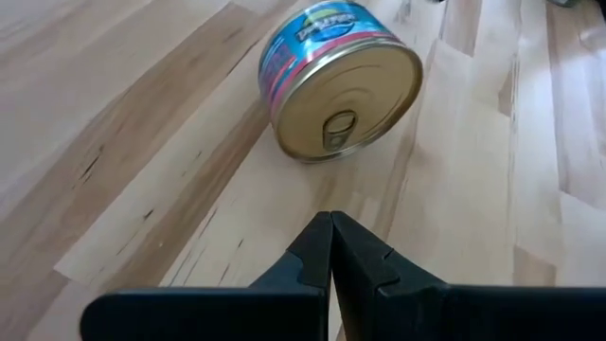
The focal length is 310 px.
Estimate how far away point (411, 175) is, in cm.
21.3
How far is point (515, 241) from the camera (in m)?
0.206
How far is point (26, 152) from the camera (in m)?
0.160
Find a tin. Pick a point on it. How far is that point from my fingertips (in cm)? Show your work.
Where the fingertips would meet: at (333, 226), depth ≈ 11.0 cm
Tin: at (336, 76), depth ≈ 13.7 cm
Ahead = object depth − fingertip depth = 13.7 − 11.0 = 2.7 cm
Right of the fingertips ≈ 0.4 cm
Down from the fingertips ≈ -6.2 cm
Straight-line distance = √(ahead² + right² + down²) = √(2.7² + 0.4² + (-6.2)²) = 6.8 cm
